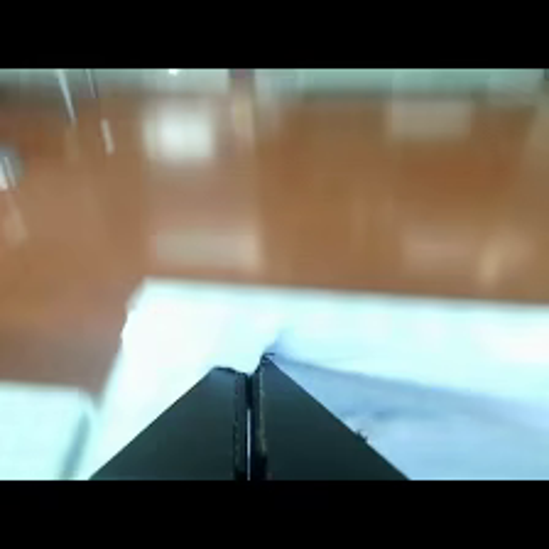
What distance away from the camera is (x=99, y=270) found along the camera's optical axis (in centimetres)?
44.7

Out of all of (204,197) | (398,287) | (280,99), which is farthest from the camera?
(280,99)

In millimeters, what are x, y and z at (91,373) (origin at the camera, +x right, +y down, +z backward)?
(-100, 55, -360)

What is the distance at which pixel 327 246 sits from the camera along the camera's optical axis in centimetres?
46.2

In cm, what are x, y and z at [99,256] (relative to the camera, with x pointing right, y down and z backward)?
(-12.3, -2.2, -46.2)

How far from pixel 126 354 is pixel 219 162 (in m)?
0.275

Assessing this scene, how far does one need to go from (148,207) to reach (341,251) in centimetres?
17.9

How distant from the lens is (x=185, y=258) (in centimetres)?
45.7

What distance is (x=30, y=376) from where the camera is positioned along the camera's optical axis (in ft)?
1.187

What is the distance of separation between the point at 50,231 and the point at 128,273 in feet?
0.327

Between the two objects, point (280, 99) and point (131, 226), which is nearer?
point (131, 226)

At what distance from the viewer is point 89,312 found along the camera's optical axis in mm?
407

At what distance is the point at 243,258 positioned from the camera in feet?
1.490

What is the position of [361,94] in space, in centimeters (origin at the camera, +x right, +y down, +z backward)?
(12.3, -22.2, -68.6)

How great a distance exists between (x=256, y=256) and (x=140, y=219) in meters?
0.116

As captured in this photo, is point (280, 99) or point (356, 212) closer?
point (356, 212)

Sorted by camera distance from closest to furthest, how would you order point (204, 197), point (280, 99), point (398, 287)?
point (398, 287) < point (204, 197) < point (280, 99)

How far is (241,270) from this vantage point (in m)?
0.442

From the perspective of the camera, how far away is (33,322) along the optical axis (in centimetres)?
40.3

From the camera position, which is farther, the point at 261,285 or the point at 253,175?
the point at 253,175

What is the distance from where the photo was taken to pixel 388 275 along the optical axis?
0.428 m

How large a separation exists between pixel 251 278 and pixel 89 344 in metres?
0.125

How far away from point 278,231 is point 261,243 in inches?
0.87
